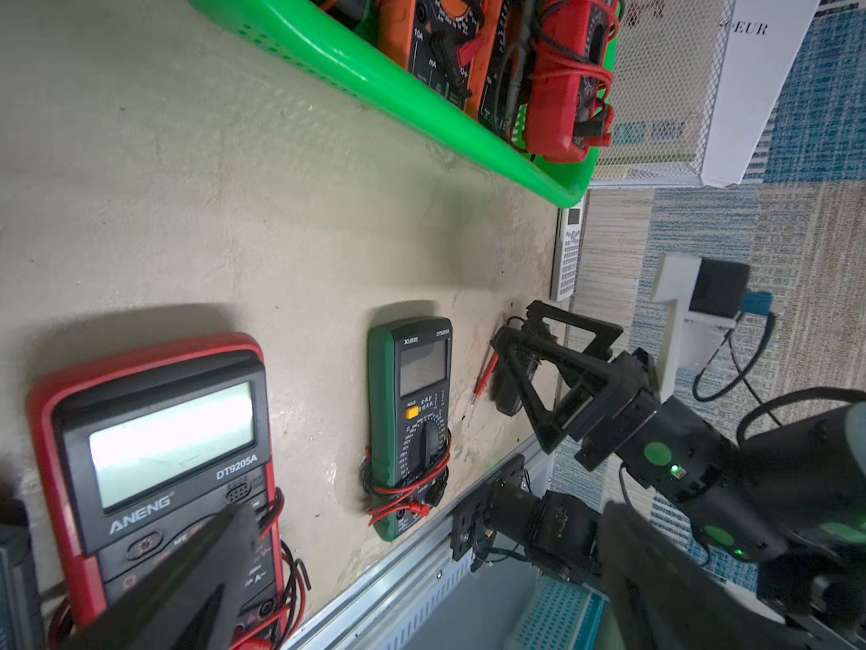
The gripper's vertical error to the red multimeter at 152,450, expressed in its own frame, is 0.028 meters down.
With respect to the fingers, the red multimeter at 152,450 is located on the left.
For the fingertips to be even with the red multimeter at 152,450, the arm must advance 0.050 meters.
